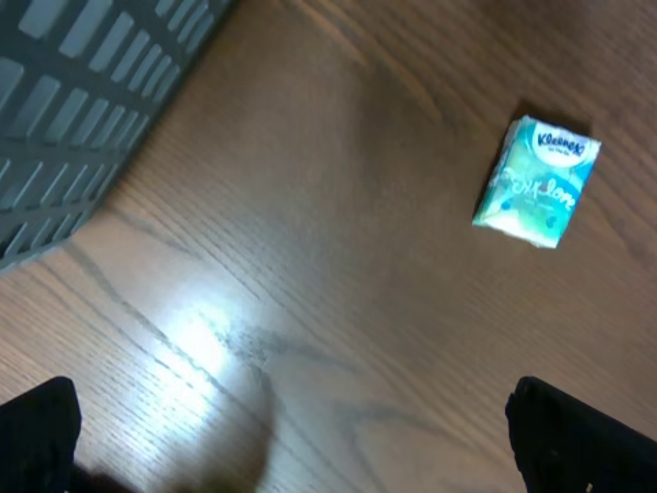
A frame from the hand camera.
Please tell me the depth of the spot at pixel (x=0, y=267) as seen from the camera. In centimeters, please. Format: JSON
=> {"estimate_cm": 22.2}
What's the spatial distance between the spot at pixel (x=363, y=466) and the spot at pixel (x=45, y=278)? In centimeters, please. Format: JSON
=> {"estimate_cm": 28.5}
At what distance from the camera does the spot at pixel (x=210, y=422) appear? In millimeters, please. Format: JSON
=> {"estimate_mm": 338}
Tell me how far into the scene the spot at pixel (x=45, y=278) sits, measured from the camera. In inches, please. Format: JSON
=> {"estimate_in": 12.8}
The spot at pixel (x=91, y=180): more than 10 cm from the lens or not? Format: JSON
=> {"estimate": true}
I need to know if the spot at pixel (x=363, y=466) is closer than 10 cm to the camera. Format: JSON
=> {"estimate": false}
